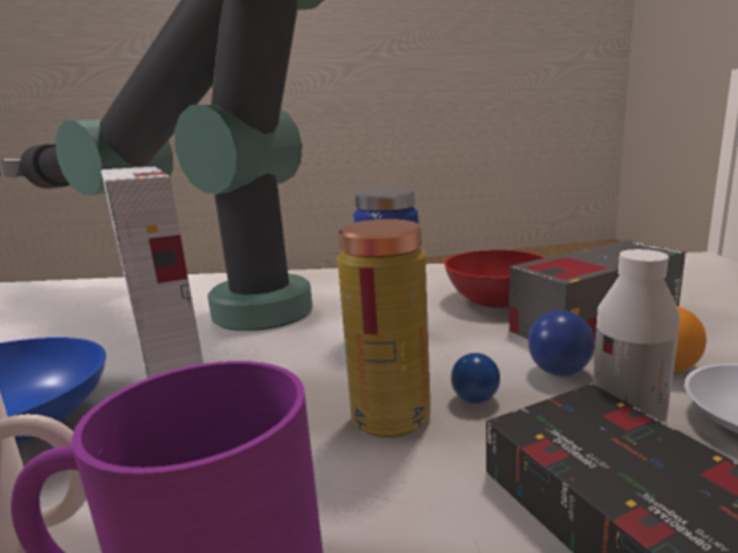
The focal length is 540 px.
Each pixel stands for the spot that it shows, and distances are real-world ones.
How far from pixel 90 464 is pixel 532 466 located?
0.684 feet

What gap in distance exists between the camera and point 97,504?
0.207 meters

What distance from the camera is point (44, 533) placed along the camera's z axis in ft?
0.815

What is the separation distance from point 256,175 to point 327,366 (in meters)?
0.217

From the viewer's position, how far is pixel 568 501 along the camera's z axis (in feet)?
0.857

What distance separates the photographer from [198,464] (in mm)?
194

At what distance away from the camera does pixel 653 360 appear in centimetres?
32.6

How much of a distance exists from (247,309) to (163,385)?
331 mm

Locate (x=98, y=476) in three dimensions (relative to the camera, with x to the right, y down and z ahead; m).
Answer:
(-0.093, 0.070, 0.200)

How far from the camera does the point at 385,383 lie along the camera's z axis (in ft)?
1.201

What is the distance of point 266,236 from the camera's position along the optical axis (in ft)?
1.984

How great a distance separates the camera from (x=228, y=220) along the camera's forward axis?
0.598m

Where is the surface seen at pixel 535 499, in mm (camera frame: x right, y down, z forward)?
(93, 125, 288)

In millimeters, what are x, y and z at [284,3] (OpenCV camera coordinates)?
(-75, -250, 517)

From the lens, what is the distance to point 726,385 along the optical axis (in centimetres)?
39.3
